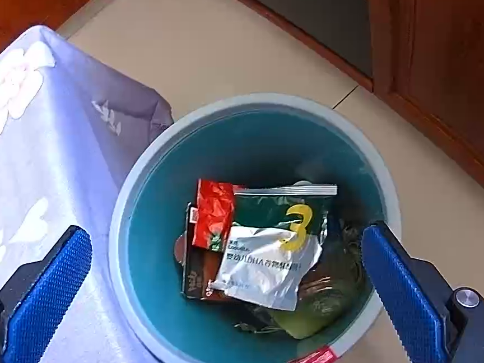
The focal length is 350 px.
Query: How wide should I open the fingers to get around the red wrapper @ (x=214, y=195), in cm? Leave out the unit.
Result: 3.6
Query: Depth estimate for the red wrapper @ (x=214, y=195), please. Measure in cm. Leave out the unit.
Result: 35.6
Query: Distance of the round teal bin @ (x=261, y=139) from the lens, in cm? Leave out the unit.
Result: 33.0
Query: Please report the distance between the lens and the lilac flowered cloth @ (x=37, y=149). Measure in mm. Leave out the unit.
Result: 295
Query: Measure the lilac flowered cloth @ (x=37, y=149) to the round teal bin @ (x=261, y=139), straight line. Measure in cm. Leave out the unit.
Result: 21.8
